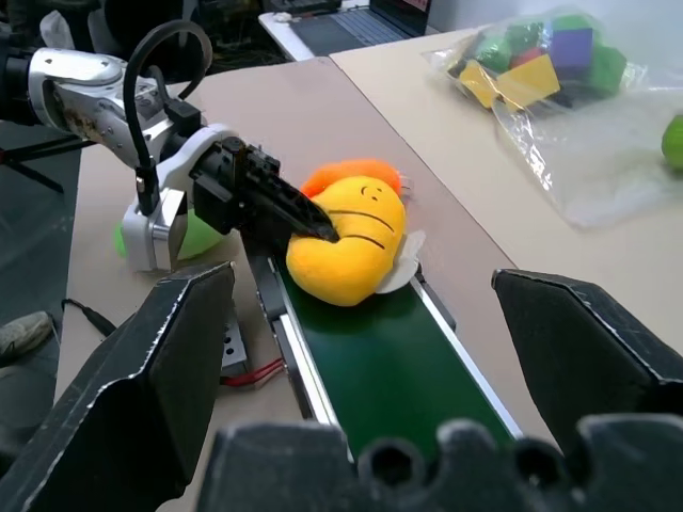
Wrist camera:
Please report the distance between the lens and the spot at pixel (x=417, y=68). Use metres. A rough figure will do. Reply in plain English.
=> From where the picture was taken, the spot at pixel (x=417, y=68) is about 0.68 metres away.
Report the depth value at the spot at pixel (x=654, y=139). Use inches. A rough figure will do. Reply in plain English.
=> The spot at pixel (x=654, y=139) sits 19 inches from the camera.
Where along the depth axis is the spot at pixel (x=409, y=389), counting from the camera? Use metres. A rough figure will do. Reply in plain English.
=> The distance between the lens and the spot at pixel (x=409, y=389) is 0.24 metres.
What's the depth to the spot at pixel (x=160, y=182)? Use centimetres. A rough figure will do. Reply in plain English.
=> Along the camera's viewing axis, the spot at pixel (x=160, y=182) is 26 centimetres out.
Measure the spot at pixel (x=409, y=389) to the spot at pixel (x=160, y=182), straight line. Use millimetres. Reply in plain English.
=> The spot at pixel (x=409, y=389) and the spot at pixel (x=160, y=182) are 189 millimetres apart.
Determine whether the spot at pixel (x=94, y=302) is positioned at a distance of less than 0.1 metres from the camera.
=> no
